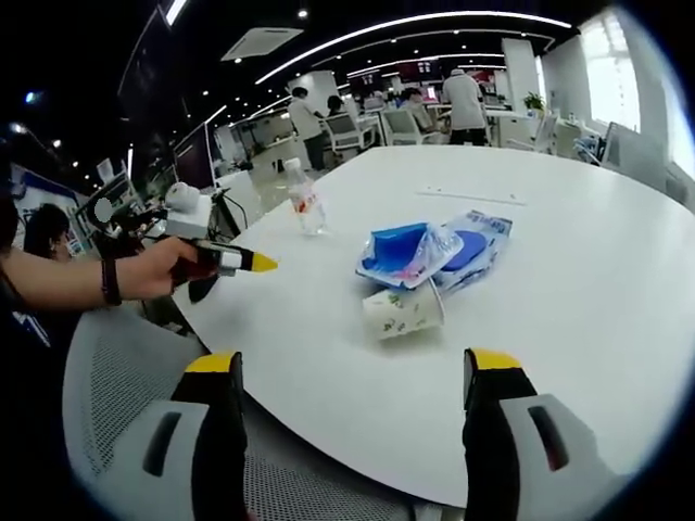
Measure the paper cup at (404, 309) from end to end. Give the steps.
Actual size ≈ 8.2 cm
Edges: (365, 319), (440, 301)
Apparent size = √((440 − 365)² + (319 − 301)²) = 77 px
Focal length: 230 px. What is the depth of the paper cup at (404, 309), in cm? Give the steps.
Depth = focal length × actual size ÷ apparent size = 230 × 8.2 ÷ 77 = 24.5 cm
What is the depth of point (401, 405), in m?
0.192
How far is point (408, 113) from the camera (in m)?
1.979
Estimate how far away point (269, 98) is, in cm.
441.0
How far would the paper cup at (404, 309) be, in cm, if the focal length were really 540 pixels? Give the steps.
Depth = focal length × actual size ÷ apparent size = 540 × 8.2 ÷ 77 = 57.5 cm
